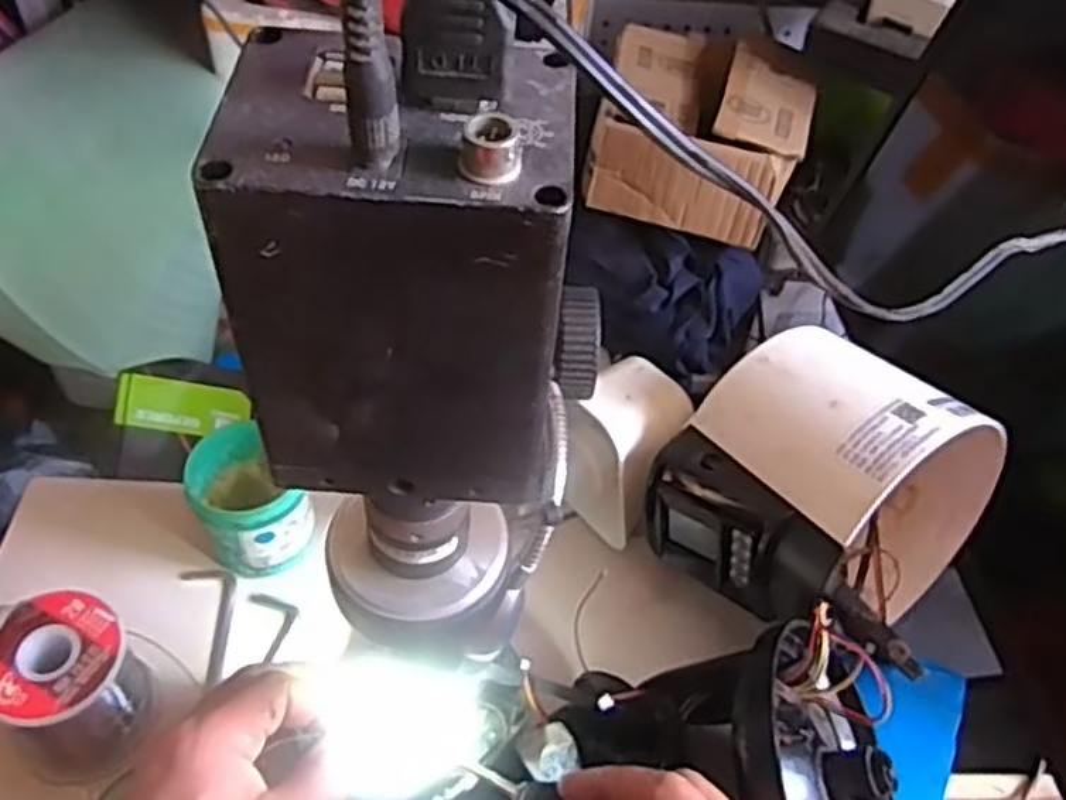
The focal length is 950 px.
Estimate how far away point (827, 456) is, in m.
0.426
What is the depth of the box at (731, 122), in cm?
101.0
